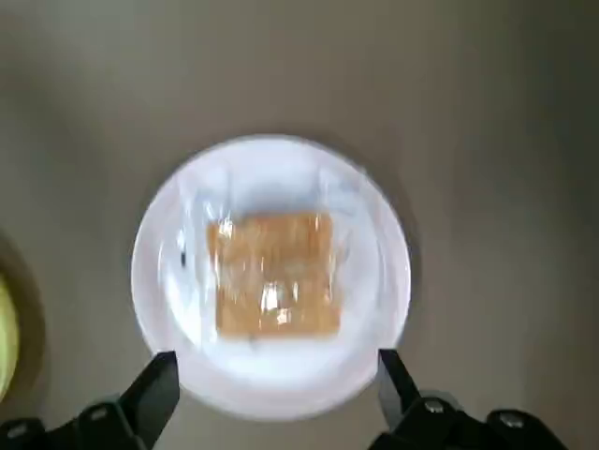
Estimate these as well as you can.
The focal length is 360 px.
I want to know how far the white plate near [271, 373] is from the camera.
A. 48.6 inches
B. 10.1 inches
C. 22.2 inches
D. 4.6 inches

B

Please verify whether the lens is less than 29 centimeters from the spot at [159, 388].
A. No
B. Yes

B

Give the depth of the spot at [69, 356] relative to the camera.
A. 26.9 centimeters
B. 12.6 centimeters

A

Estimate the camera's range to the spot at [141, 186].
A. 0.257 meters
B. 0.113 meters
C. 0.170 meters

A

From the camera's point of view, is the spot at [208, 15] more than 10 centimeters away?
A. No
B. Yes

B

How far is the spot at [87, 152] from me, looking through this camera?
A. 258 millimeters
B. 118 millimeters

A

